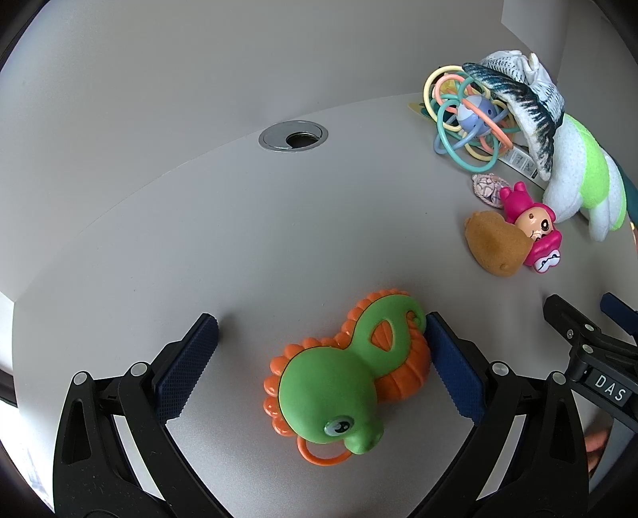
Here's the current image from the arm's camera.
Which object has the greater depth, the spot at pixel 147,197 or the spot at pixel 524,340?
[A] the spot at pixel 147,197
[B] the spot at pixel 524,340
=> A
Range to the spot at pixel 188,153?
[A] 20.3 cm
[B] 9.7 cm
=> A
How far is the spot at pixel 335,252 from me, looking through this camera?
[A] 14.4 cm
[B] 8.4 cm
=> A
